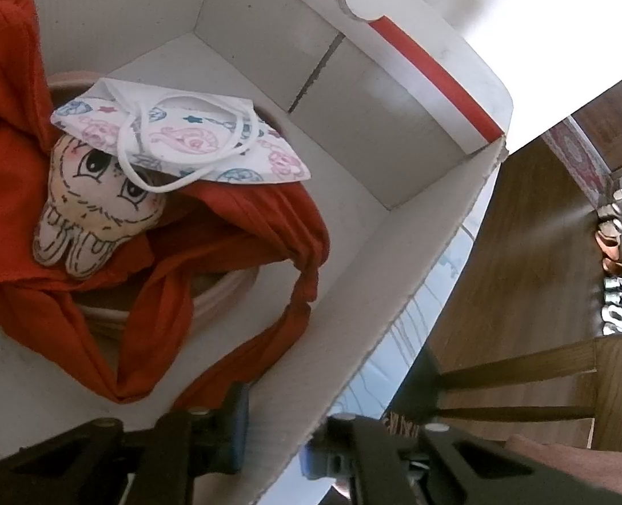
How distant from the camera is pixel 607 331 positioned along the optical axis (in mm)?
1781

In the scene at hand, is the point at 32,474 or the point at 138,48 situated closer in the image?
the point at 32,474

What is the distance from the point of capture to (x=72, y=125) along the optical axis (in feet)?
0.427

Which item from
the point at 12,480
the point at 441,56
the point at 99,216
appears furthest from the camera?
the point at 441,56

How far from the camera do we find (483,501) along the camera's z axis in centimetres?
5.7

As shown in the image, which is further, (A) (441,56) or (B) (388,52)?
(A) (441,56)

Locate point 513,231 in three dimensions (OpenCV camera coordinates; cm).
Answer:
(86.0, -10.8, 166.6)

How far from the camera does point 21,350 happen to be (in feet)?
0.557

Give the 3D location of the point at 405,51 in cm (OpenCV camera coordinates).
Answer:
(5.1, -10.7, 20.5)

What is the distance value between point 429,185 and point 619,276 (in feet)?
7.851

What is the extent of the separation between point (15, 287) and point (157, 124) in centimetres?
8.2

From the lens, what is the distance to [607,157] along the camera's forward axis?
247.1cm

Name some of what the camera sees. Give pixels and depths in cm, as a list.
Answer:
- round tin (226, 287): 19.7 cm
- box (357, 78): 23.6 cm

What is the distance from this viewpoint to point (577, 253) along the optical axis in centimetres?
191.4

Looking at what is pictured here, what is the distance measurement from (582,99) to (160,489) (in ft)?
4.377

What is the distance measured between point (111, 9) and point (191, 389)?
0.694 feet

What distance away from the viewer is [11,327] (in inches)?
5.52

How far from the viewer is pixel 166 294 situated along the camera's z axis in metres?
0.165
